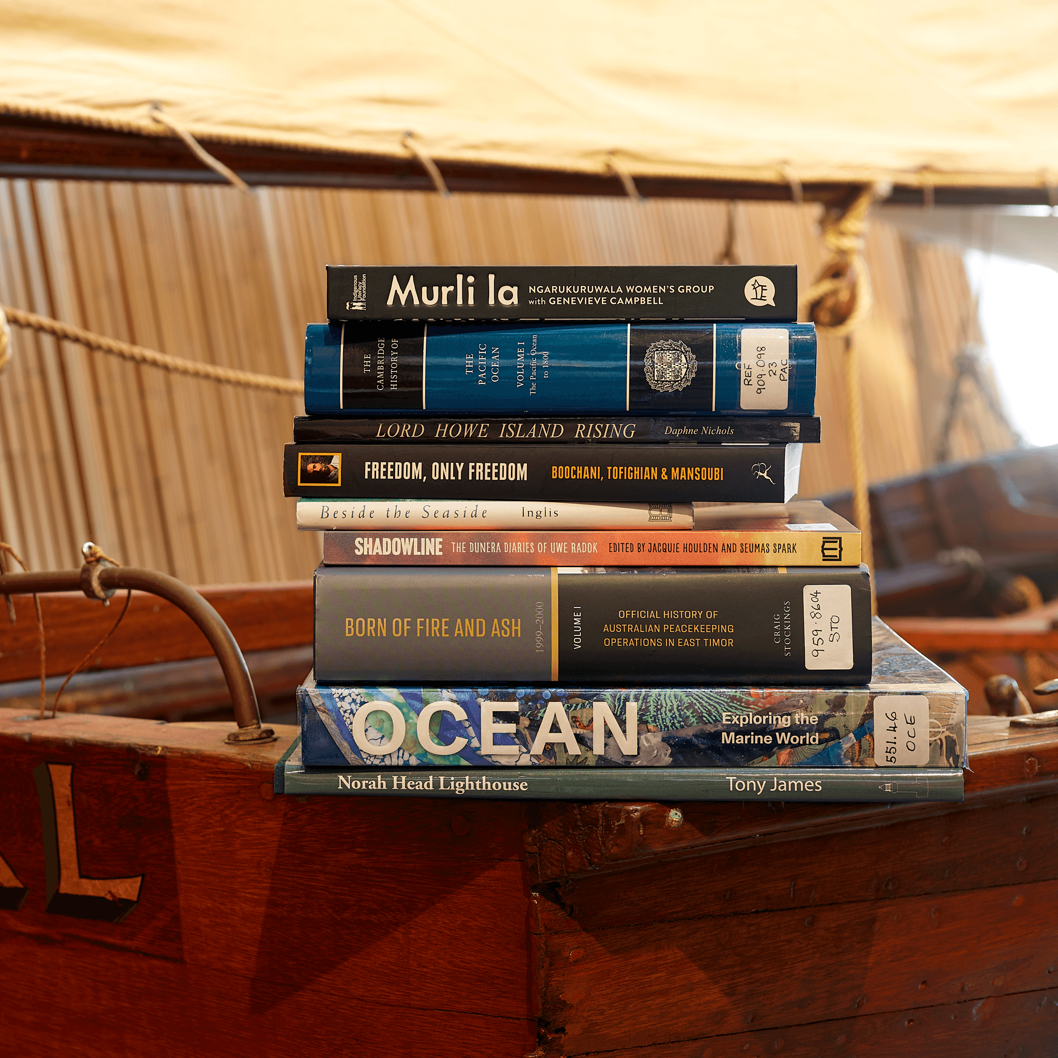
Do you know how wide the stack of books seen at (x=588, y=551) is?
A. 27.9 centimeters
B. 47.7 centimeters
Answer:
A
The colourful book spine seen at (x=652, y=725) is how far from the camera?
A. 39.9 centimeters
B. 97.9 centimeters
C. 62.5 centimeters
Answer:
C
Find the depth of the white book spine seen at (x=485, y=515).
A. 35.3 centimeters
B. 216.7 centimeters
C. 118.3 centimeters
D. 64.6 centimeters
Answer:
D
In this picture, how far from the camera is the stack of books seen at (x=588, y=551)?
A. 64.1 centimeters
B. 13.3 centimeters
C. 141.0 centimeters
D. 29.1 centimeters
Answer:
A
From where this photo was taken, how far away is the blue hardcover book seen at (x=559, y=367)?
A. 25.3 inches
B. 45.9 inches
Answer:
A
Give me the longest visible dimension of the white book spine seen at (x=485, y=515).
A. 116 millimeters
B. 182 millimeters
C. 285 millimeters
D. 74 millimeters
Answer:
B
